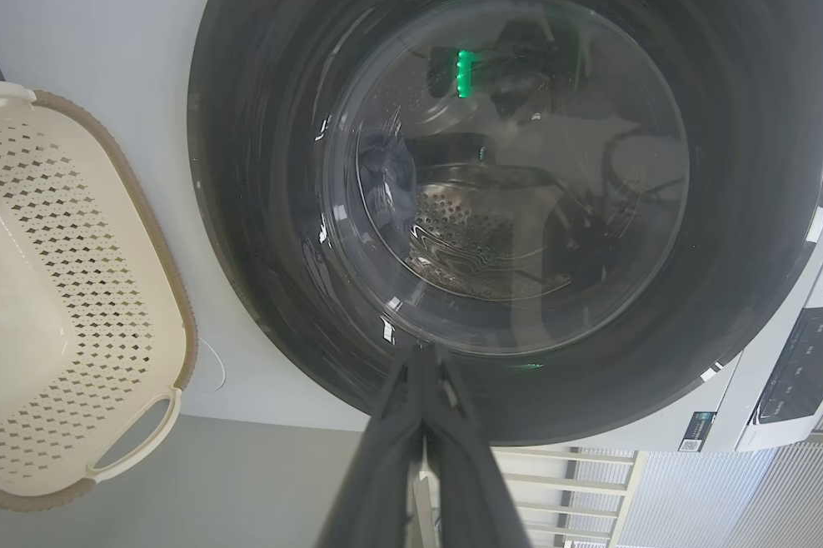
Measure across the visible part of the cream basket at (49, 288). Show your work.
Real size ≈ 30.4 cm
Opposite edges: (49, 94), (49, 507)
Size in the image = 507 − 94 = 413 px
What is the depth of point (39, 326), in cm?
39.6
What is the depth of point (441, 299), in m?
0.40
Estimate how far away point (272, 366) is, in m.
0.46
